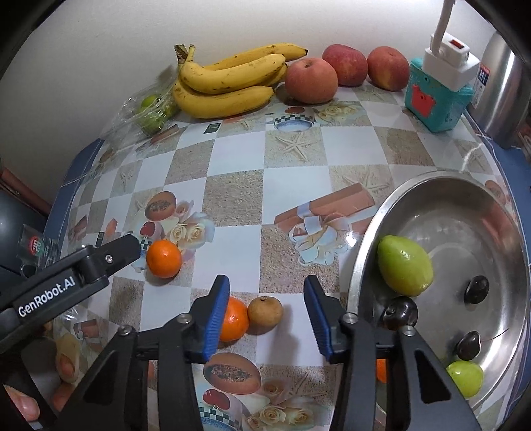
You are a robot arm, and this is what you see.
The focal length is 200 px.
Q: If a finger tracing straight across the picture must touch the green fruit at [405, 270] before the small brown fruit at [265, 314], does it start from the left or right?
A: Right
Q: Could the gripper sweep through the whole left half of the photo and hit the green fruit at [405, 270]?
A: No
